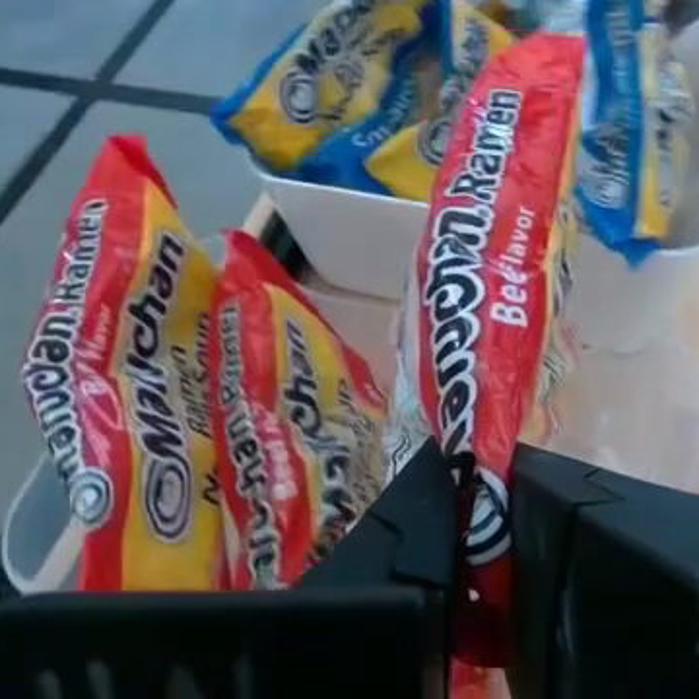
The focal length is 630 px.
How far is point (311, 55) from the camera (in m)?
0.261
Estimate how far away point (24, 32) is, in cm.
204.8
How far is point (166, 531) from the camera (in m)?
0.149
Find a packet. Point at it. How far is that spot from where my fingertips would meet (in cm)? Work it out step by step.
Where the fingertips would meet: pixel (461, 465), depth ≈ 11.0 cm
Packet: pixel (113, 371), depth ≈ 16.6 cm
Ahead = object depth - fingertip depth = 16.6 - 11.0 = 5.6 cm
Right of the fingertips ≈ -8.7 cm
Down from the fingertips ≈ -1.5 cm
Distance = sqrt(ahead^2 + right^2 + down^2) = sqrt(5.6^2 + (-8.7)^2 + (-1.5)^2) = 10.5 cm
